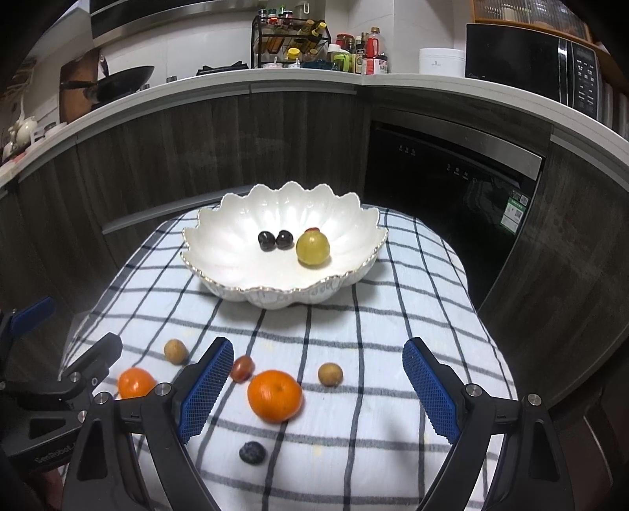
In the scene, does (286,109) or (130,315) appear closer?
(130,315)

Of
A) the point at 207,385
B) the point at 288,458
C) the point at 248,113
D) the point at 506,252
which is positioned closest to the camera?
the point at 207,385

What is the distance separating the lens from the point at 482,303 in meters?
0.504

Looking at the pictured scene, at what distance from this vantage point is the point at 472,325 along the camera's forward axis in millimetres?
260

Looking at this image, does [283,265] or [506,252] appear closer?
[283,265]

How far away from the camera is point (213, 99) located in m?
0.525

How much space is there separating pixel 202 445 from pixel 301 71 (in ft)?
2.790

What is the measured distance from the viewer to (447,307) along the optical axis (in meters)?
0.287

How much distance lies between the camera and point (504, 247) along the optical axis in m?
0.411

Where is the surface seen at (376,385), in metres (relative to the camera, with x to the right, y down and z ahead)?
(0.056, 0.111, 0.214)

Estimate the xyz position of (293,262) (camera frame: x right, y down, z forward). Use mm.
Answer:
(-36, -13, 353)

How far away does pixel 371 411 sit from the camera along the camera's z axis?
0.631 feet

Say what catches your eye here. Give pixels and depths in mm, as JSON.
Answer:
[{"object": "white scalloped bowl", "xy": [236, 231], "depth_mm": 397}, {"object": "reddish cherry tomato", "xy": [241, 368], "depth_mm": 211}, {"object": "yellow-green fruit", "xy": [312, 248], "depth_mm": 326}]

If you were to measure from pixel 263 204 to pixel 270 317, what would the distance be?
0.234m

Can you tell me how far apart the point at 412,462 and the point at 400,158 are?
73.3 cm

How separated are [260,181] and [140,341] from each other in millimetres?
654

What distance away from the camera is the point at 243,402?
0.644 feet

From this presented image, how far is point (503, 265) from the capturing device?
42.3 cm
